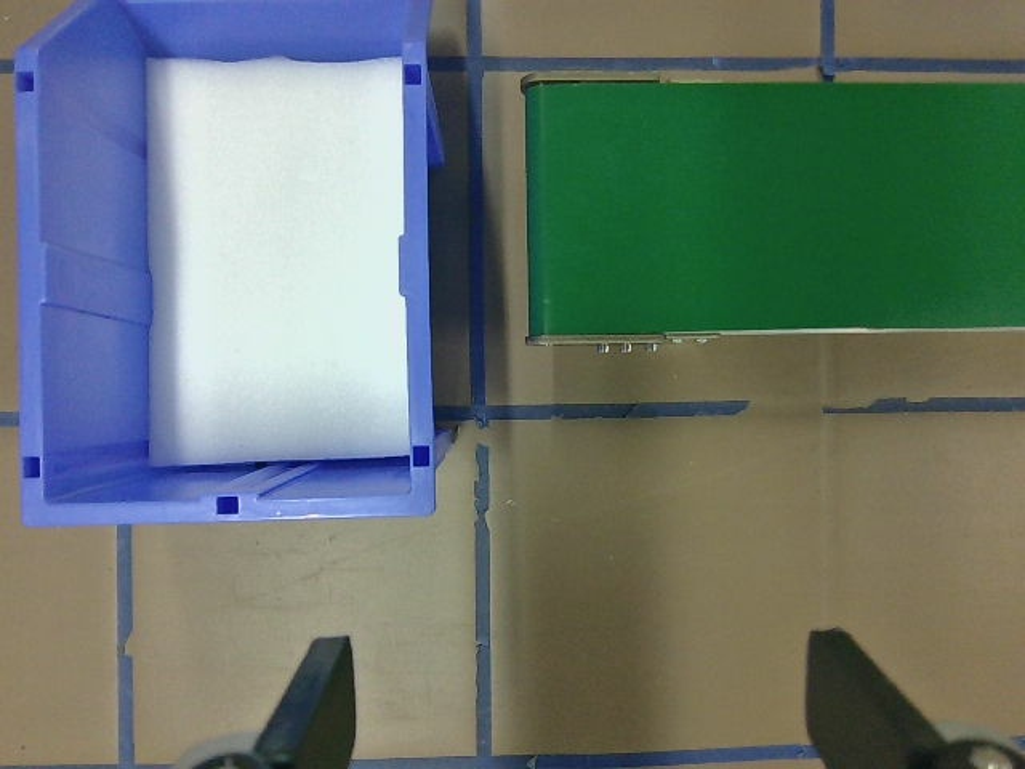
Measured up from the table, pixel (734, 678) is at 0.0 cm.
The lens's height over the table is 50.2 cm.
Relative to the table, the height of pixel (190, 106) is 3.2 cm.
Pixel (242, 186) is 3.3 cm above the table.
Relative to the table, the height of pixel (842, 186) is 6.8 cm.
